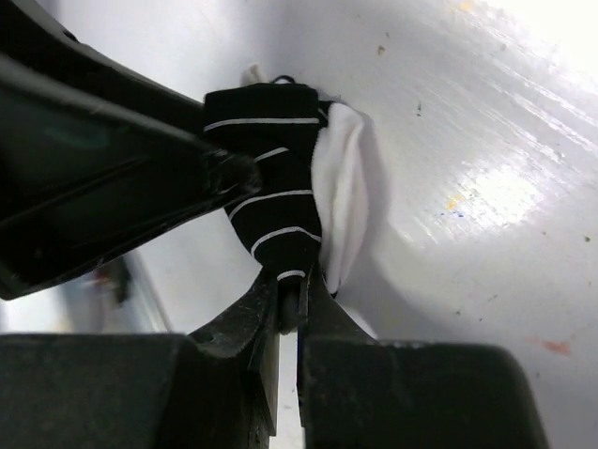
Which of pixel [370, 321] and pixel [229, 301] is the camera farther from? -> pixel [229, 301]
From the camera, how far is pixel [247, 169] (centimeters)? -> 12.6
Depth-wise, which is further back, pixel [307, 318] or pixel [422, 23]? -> pixel [422, 23]
